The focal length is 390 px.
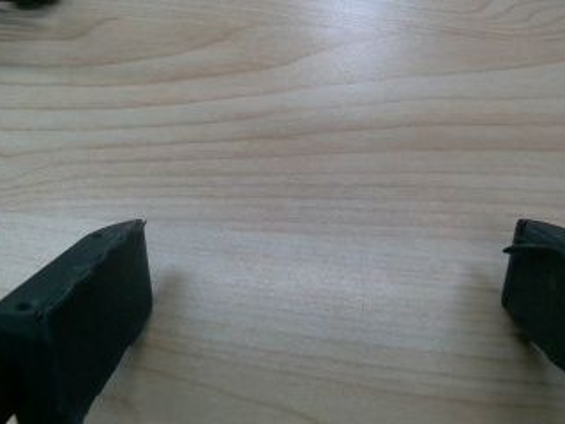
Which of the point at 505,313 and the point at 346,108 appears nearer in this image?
the point at 505,313

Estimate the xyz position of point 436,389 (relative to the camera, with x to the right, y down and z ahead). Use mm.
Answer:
(36, 41, 87)

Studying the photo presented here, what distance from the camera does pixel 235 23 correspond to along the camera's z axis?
0.148m

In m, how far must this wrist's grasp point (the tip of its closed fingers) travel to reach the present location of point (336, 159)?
0.024

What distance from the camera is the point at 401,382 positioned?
0.089 metres

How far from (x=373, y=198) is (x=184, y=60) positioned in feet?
0.279

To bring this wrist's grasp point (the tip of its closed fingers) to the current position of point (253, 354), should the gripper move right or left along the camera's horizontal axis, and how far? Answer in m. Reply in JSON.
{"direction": "left", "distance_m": 0.019}

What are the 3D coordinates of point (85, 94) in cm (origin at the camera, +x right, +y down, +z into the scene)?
(-6.8, -4.0, 13.3)

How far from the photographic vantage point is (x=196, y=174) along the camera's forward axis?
11.7 centimetres

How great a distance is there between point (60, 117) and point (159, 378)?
0.301ft

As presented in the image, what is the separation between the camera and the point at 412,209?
0.109m

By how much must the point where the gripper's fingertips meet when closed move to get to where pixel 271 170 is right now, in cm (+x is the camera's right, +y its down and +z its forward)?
(-1.6, -1.9, 0.5)

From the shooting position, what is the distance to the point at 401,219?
0.354 feet

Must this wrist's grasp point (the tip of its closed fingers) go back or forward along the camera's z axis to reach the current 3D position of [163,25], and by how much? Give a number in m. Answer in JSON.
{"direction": "forward", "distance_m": 0.037}

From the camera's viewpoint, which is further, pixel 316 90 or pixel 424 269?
pixel 316 90

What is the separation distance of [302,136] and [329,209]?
0.027 meters

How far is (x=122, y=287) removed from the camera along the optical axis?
0.248 ft

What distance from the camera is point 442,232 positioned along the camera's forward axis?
0.106 m

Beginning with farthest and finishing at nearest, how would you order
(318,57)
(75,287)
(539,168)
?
(318,57) > (539,168) > (75,287)

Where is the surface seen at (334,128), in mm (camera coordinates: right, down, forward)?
(17, -27, 124)

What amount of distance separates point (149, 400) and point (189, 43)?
120 millimetres

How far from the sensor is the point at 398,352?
9.1cm

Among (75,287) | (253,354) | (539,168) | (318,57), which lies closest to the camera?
(75,287)

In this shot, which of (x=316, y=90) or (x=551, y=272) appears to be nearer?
(x=551, y=272)

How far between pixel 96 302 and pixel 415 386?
7.1cm

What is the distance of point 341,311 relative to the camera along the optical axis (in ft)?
0.317

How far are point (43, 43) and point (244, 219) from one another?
109mm
